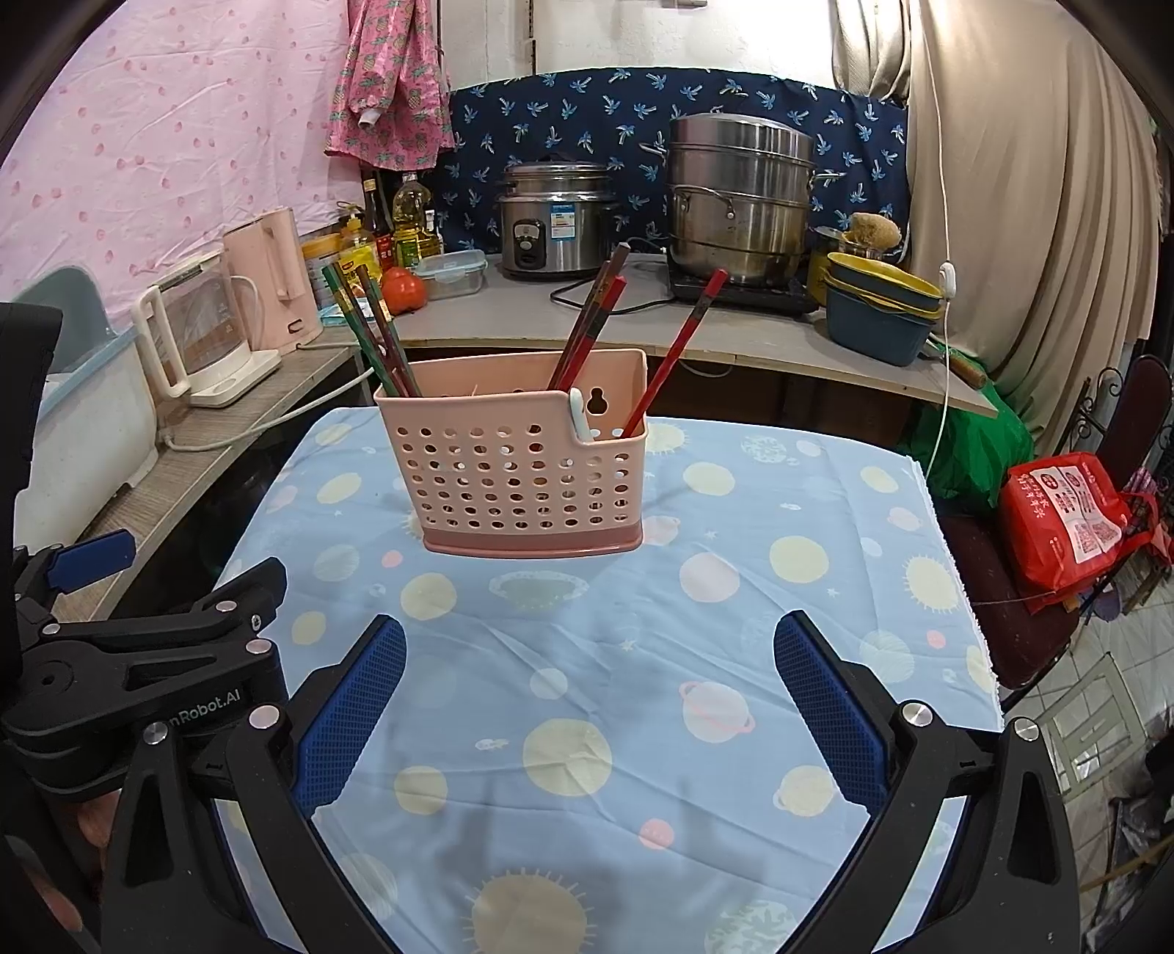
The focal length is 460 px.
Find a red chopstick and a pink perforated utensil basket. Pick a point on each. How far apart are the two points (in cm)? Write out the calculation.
Red chopstick: at (588, 339), depth ≈ 25.1 cm
Pink perforated utensil basket: at (499, 475), depth ≈ 31.4 cm
Difference in the image plane ≈ 9.8 cm
Depth difference = 31.4 - 25.1 = 6.3 cm
Distance = √(difference in the image plane² + depth difference²) = √(9.8² + 6.3²) = 11.7 cm
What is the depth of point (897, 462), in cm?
45.9
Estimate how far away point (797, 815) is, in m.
0.196
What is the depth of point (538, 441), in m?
0.295
